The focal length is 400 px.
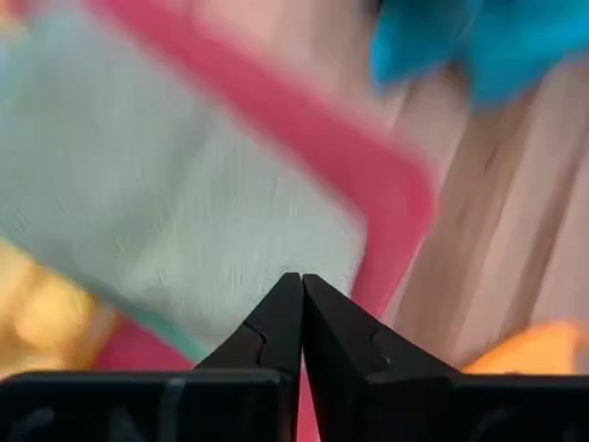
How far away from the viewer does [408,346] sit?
2.64 inches

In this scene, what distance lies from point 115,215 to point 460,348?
0.218 m

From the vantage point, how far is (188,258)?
17.7cm

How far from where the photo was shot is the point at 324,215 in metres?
0.199

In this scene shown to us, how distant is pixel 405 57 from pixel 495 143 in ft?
0.272

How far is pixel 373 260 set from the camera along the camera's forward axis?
0.241m

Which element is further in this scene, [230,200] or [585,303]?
[585,303]

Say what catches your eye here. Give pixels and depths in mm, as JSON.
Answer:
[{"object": "light green towel", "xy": [165, 184], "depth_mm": 171}]

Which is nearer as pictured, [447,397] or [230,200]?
[447,397]

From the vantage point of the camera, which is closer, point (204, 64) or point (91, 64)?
point (91, 64)

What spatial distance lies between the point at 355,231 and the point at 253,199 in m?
0.055

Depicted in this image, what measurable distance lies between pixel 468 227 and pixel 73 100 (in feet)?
0.757

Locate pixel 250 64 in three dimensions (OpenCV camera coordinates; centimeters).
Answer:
(-2.5, -9.0, 22.9)

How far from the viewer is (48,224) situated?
0.529 feet

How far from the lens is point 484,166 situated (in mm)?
260

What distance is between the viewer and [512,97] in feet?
0.876

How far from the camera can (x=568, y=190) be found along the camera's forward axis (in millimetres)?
276

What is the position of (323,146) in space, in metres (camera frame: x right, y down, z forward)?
(0.017, -0.044, 0.236)
